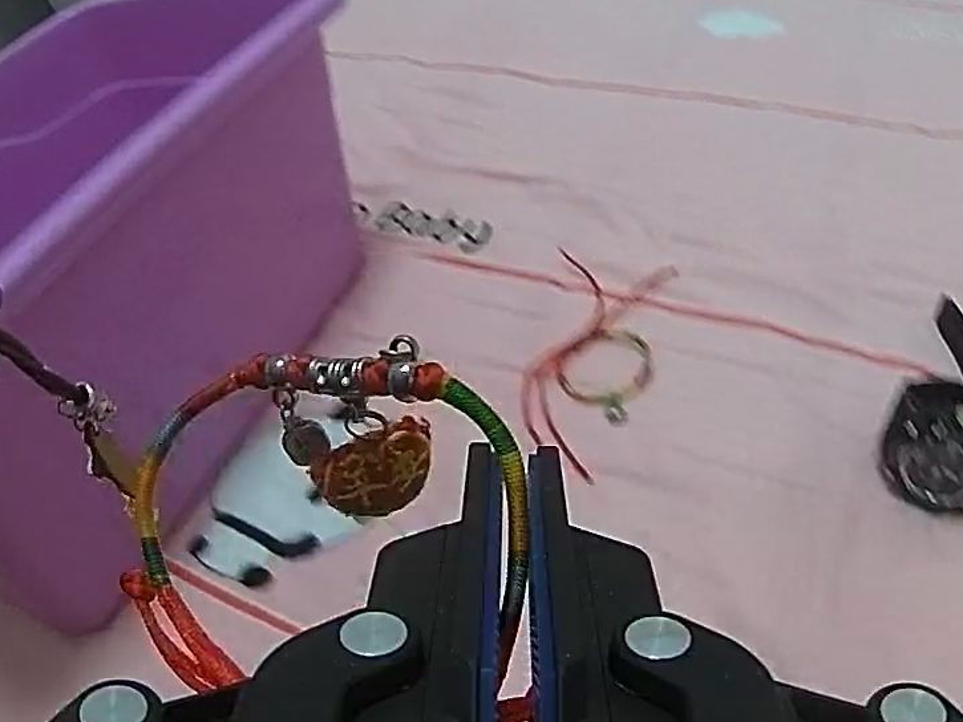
Check whether the small charm at [372, 475] measures more than 40 mm from side to side. Return a boolean.
False
Using depth, how far is the purple tub at [144, 170] from the small charm at [372, 475] in millimetres? No need to be exact.
216 mm or so.
Find the distance between the bedsheet at [652, 51] and the camera. (Unit: millimetres) No need to be exact.
I'd estimate 684 mm.
